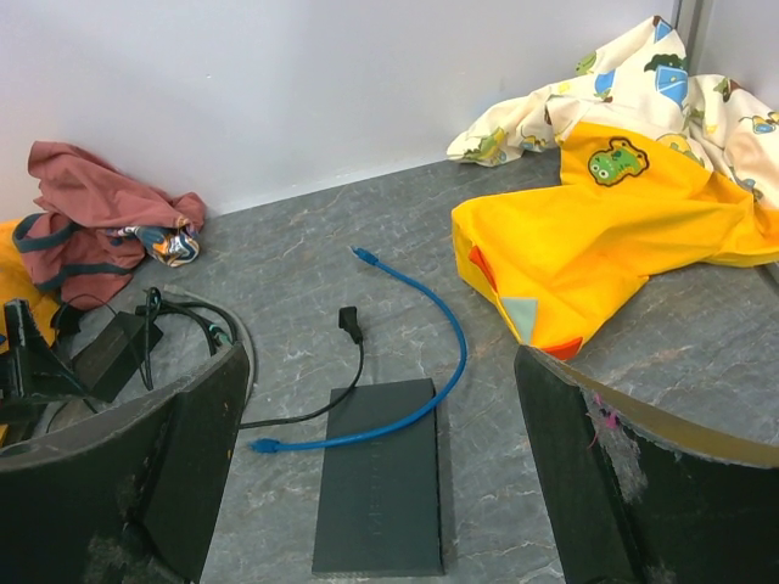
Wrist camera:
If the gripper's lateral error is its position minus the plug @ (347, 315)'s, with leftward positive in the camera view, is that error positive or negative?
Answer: negative
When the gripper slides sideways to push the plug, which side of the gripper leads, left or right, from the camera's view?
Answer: left
